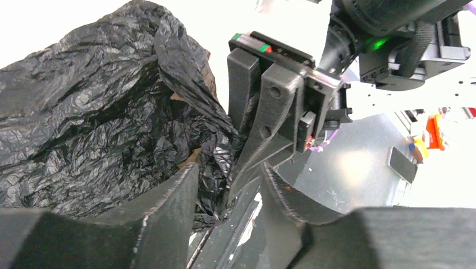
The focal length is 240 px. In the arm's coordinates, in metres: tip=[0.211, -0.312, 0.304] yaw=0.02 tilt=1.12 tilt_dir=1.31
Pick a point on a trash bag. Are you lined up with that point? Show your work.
Trash bag: pixel (103, 131)
Spot straight below the gripper: (145, 175)
Gap right in the image ≈ -0.067 m
Gap up in the image ≈ 0.035 m
Image right, in the arm's axes = (cos(yaw), sin(yaw)) = (cos(0.02), sin(0.02)) = (1.000, 0.020)
Image up, in the arm's axes = (-sin(yaw), cos(yaw)) = (-0.020, 1.000)
Move = gap right · image right + gap up · image up = -0.067 · (1.000, 0.020) + 0.035 · (-0.020, 1.000) = (-0.068, 0.034) m
New position = tip + move = (0.211, -0.312) + (-0.068, 0.034) = (0.143, -0.278) m
Length of the move = √((-0.068)² + 0.034²) = 0.076 m
Lined up (within 0.02 m)? 0.076 ≥ 0.02, so no
